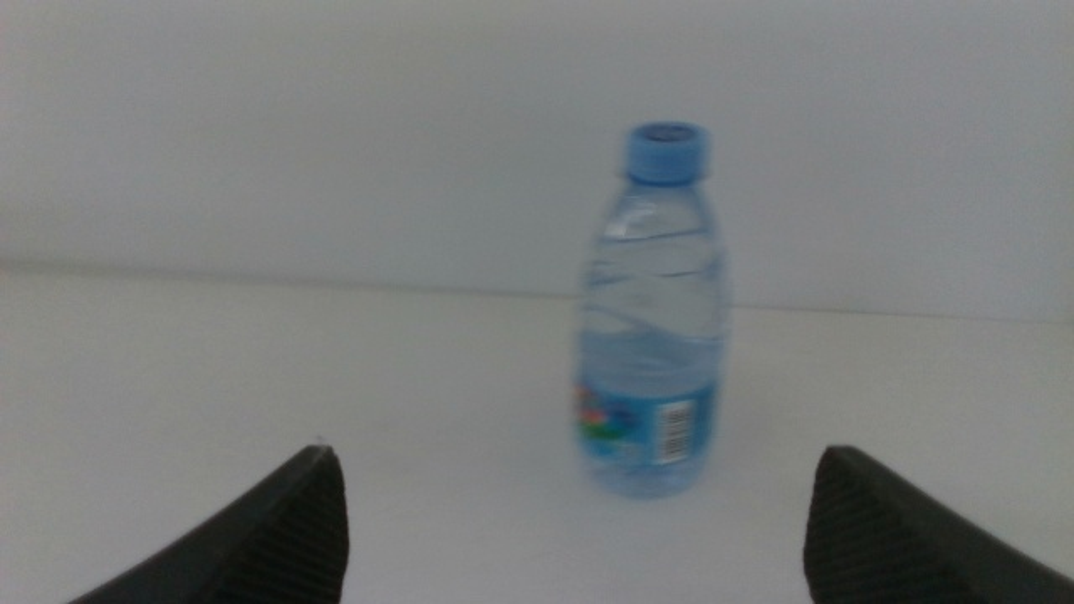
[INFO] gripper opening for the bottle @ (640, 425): 6.7 centimetres.
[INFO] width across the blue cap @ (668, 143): 3.0 centimetres.
